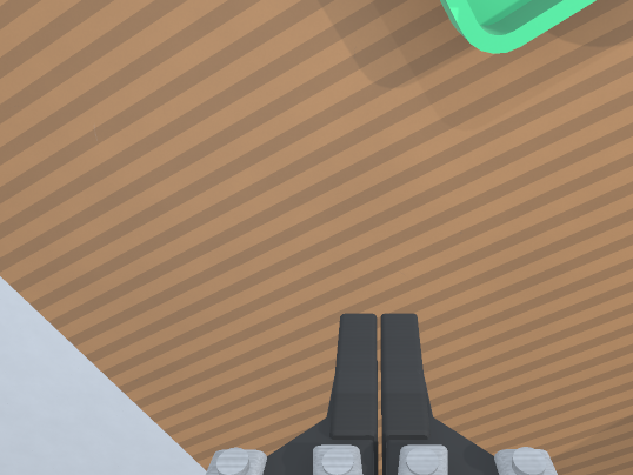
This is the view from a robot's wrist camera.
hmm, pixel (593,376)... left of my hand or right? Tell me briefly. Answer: In this image, pixel (593,376) sits on the gripper's right.
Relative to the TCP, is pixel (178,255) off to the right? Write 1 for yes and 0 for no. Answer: 0
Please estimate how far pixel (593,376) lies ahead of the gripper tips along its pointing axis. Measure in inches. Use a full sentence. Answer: The axial distance from the jaws to pixel (593,376) is 5 inches.
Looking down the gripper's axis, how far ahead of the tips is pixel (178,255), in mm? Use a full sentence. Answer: The forward distance from the fingertips along the tool axis to pixel (178,255) is 136 millimeters.
